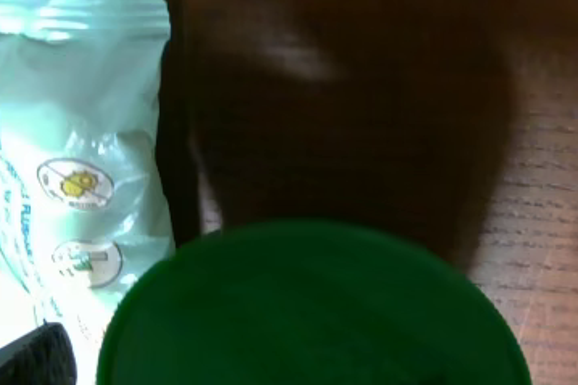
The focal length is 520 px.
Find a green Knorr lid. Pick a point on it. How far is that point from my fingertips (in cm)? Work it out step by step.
Where the fingertips would meet: pixel (317, 366), depth: about 9.5 cm
Green Knorr lid: pixel (308, 348), depth: about 7.9 cm
Ahead = object depth - fingertip depth = 7.9 - 9.5 = -1.6 cm
Right of the fingertips: about -0.1 cm
Down from the fingertips: about -0.8 cm
Total distance = sqrt(ahead^2 + right^2 + down^2) = sqrt((-1.6)^2 + (-0.1)^2 + (-0.8)^2) = 1.8 cm
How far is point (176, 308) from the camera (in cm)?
8.3
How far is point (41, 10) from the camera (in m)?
0.085
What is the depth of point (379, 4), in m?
0.089
